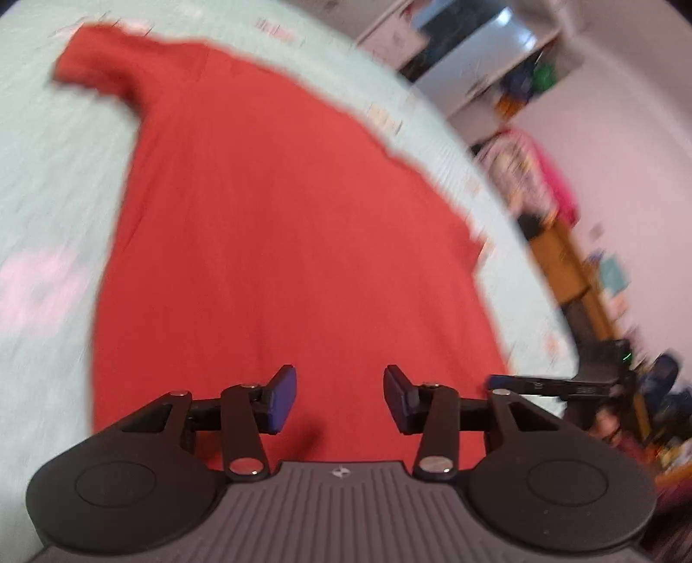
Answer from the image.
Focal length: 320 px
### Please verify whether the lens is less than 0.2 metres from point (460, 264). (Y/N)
N.

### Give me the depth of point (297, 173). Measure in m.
0.280 metres.

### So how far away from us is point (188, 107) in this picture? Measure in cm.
22.1 centimetres.

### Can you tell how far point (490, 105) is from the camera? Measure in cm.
237.6 centimetres.

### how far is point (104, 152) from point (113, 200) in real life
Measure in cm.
4.6 centimetres.

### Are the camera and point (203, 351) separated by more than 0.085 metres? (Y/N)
Y.

